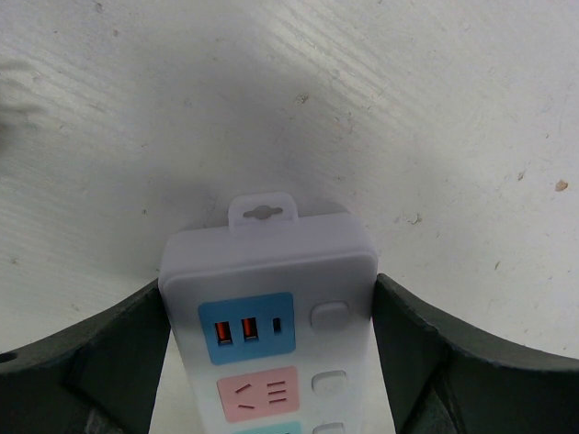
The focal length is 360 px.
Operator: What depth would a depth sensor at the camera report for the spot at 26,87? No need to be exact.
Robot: By my estimate, the spot at 26,87 is 11 centimeters from the camera.
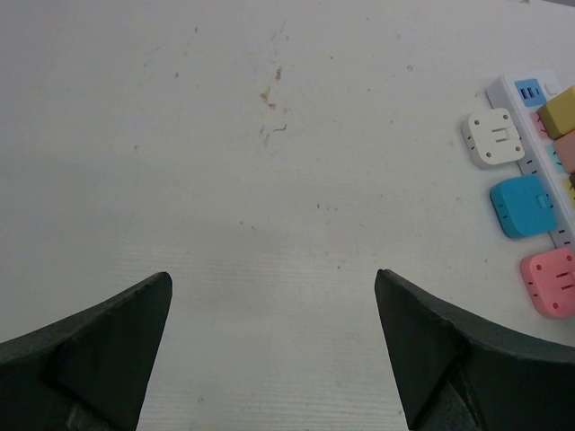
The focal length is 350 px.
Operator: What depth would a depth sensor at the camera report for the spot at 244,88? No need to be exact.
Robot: By my estimate, the spot at 244,88 is 37 centimeters from the camera.
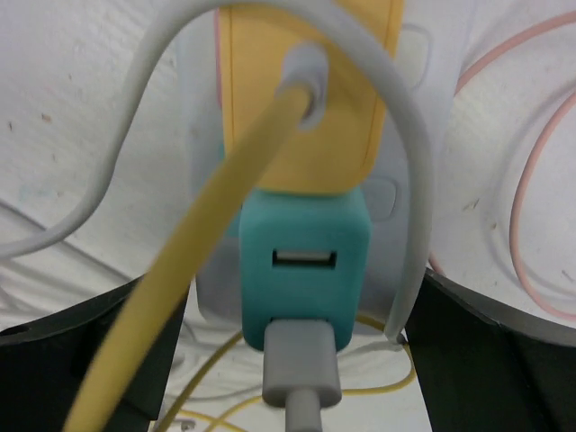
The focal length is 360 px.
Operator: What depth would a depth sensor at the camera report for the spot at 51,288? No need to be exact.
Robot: By my estimate, the spot at 51,288 is 18 centimeters from the camera.
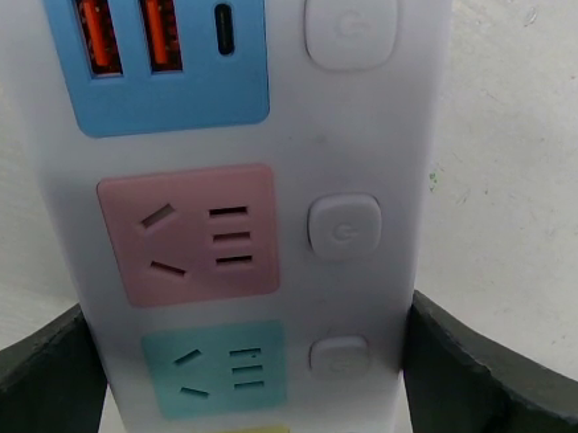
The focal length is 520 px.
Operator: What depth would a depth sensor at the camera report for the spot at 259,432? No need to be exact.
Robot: By my estimate, the spot at 259,432 is 14 centimeters from the camera.
